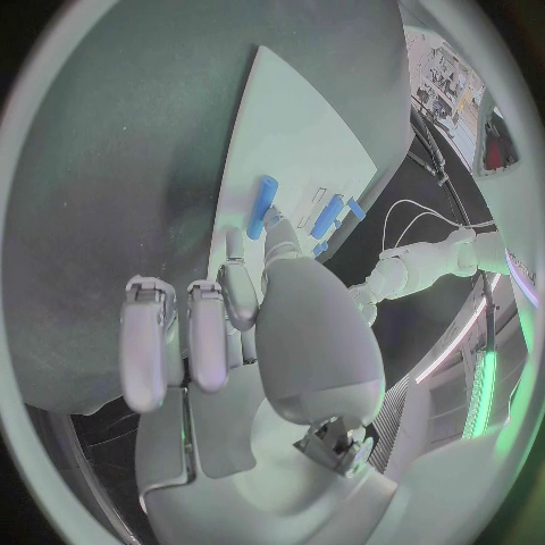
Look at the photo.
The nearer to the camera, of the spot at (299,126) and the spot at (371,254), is the spot at (299,126).
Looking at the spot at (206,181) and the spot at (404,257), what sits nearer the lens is the spot at (206,181).
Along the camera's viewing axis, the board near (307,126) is 10.3 cm out.
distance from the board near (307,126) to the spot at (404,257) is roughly 42.4 cm
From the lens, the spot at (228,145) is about 8.5 cm away.
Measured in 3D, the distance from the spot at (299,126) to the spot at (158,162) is 10.2 cm.
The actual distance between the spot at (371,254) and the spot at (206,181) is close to 84.2 cm.
